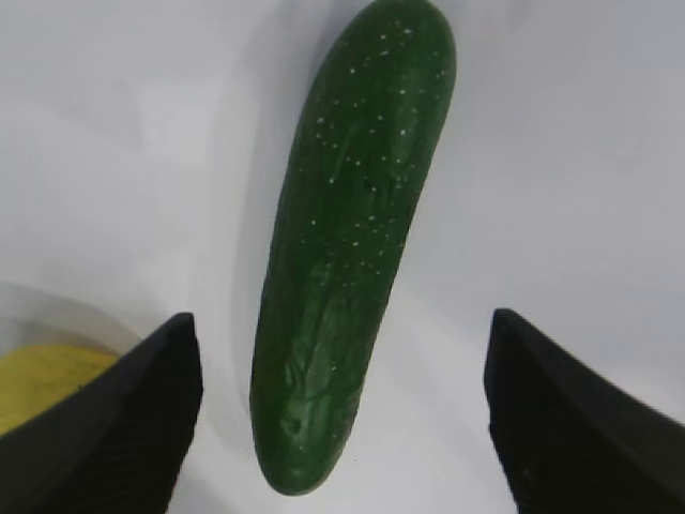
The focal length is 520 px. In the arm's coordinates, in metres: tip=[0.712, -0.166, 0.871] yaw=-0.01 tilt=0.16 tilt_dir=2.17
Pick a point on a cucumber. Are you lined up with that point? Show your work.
Cucumber: pixel (353, 258)
Spot straight below the gripper: (348, 285)
Offset right in the image ≈ 0.001 m
Offset up in the image ≈ 0.008 m
Image right, in the arm's axes = (cos(yaw), sin(yaw)) = (cos(-0.01), sin(-0.01)) = (1.000, -0.010)
Image up, in the arm's axes = (-sin(yaw), cos(yaw)) = (0.010, 1.000)
Move = offset right · image right + offset up · image up = 0.001 · (1.000, -0.010) + 0.008 · (0.010, 1.000) = (0.001, 0.008) m
Target = tip + move = (0.712, -0.166) + (0.001, 0.008) = (0.713, -0.158) m
Length of the move = √(0.001² + 0.008²) = 0.008 m
Lined up (within 0.02 m)? 0.008 < 0.02, so yes
